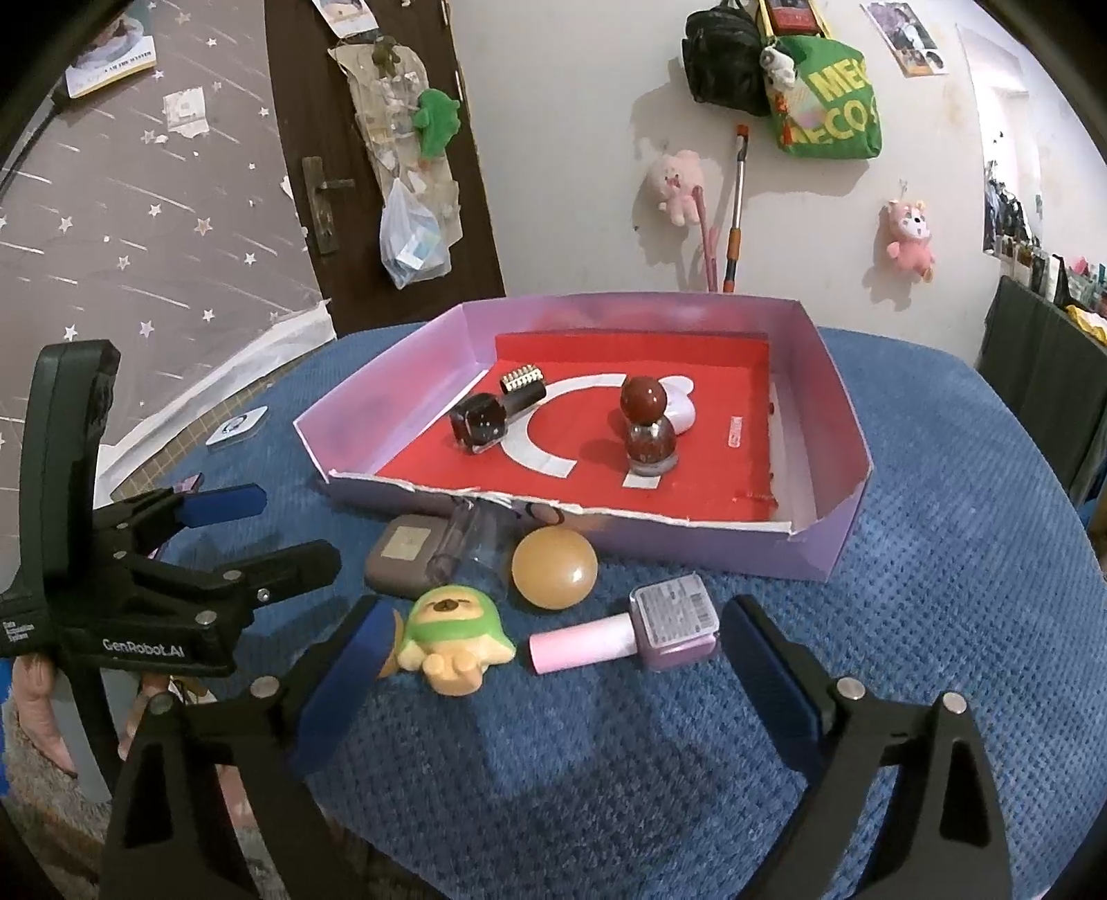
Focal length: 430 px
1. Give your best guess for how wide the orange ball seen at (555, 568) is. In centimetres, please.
Best guess: 3.8 centimetres.
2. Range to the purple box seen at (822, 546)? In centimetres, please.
Roughly 15.2 centimetres from the viewpoint.
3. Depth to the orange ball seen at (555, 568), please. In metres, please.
It's 0.182 metres away.
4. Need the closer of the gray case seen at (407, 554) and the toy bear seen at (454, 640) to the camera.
The toy bear is nearer the lens.
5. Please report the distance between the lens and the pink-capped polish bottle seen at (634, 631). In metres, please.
The depth is 0.157 metres.
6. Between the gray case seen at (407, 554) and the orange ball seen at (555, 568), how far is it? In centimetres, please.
Roughly 8.0 centimetres in a straight line.
